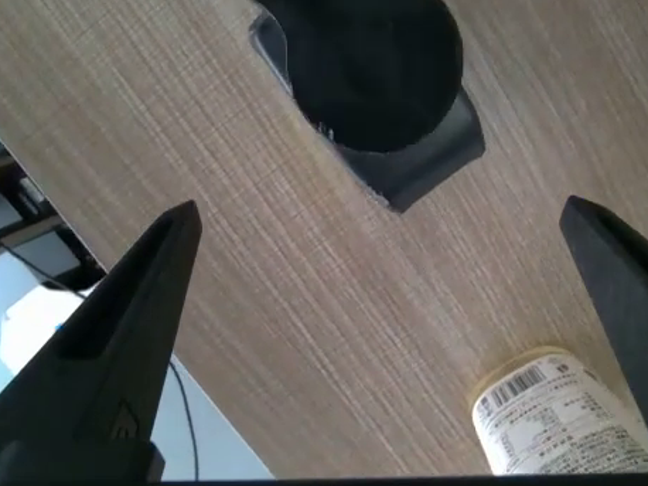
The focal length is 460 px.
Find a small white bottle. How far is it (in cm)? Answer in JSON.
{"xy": [570, 425], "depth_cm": 17.0}
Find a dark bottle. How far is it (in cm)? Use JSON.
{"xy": [372, 71], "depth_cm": 8.4}
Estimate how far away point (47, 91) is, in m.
0.211
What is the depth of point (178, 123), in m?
0.213
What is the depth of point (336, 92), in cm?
8.4
